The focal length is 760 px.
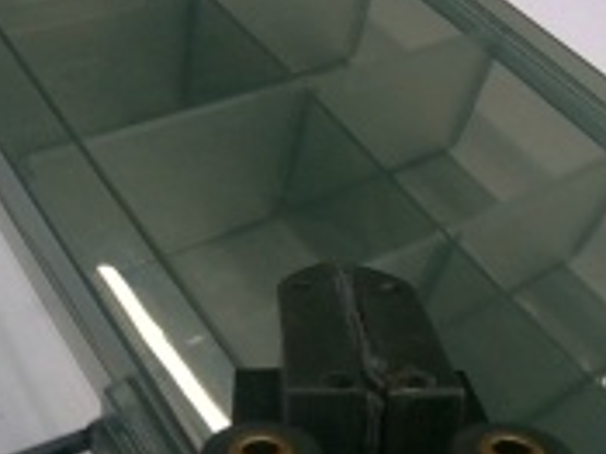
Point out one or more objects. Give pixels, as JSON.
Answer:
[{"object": "box", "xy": [354, 112]}]

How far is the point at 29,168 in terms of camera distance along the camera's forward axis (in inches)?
5.26

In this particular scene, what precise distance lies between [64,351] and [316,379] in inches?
3.82

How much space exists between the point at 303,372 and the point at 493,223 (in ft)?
0.269

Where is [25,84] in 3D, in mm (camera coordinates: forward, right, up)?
(147, -54, 28)

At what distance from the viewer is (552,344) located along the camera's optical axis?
13.3cm

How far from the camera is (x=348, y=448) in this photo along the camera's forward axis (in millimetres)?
77

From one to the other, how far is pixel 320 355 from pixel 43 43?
0.126 m

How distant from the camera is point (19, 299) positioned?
0.545 ft

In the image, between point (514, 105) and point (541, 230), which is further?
point (514, 105)

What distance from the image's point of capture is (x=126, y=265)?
12.2 cm

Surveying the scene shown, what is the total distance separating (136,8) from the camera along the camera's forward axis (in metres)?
0.188

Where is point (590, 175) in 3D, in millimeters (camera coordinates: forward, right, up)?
(170, 63, 11)

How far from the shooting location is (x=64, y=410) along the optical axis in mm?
149

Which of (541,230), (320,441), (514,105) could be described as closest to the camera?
(320,441)

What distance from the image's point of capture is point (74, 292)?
0.123 meters

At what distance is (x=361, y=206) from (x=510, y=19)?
2.86 inches

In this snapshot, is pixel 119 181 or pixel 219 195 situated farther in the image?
pixel 219 195
